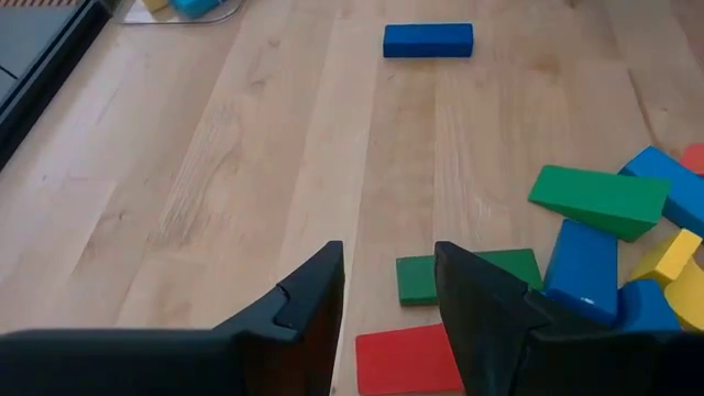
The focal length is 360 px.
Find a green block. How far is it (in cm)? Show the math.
Pixel: (609, 201)
Edge pixels: (595, 226), (601, 173)
Size in the image = sqrt((601 - 595)^2 + (226 - 173)^2) = 53 px
Physical size: about 3.1 cm
Distance from the camera = focal length * physical size / size in the image = 360 * 3.1 / 53 = 21.1 cm
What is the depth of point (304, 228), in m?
0.231
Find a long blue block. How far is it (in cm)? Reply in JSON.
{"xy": [646, 314], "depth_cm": 15.6}
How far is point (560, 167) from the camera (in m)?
0.222
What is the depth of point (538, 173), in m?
0.230
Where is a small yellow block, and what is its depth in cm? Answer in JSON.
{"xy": [663, 262], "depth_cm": 16.6}
